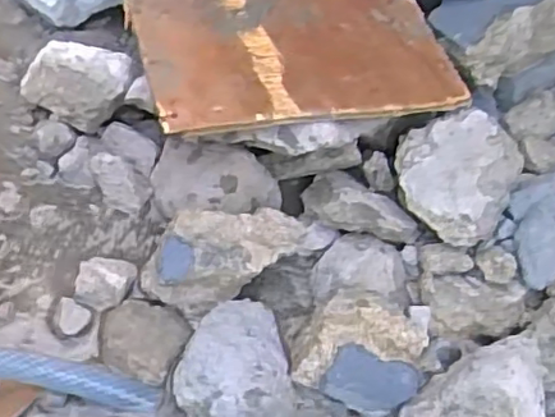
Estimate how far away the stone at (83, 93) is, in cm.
57.7
